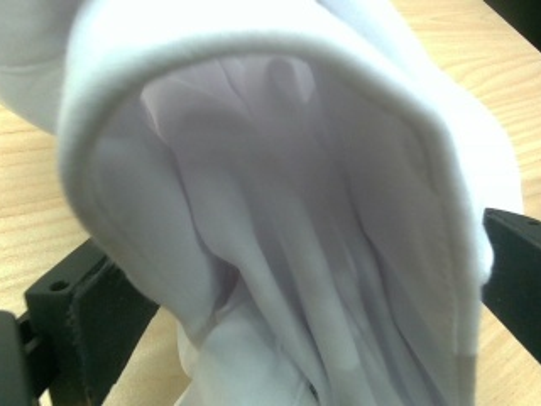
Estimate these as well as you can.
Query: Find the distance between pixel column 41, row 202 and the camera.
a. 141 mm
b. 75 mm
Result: a
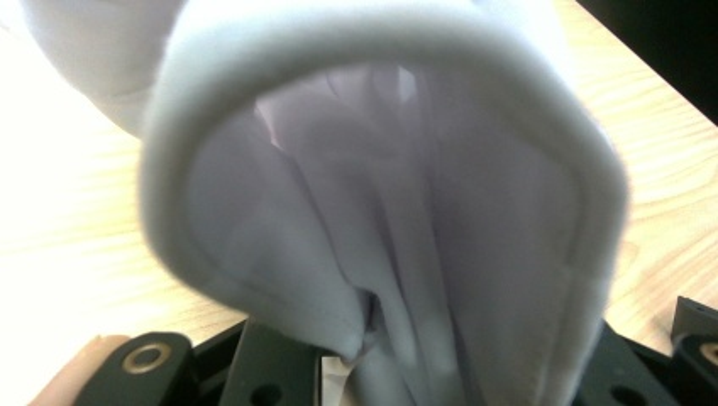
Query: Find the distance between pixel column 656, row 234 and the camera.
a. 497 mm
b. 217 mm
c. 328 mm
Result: b
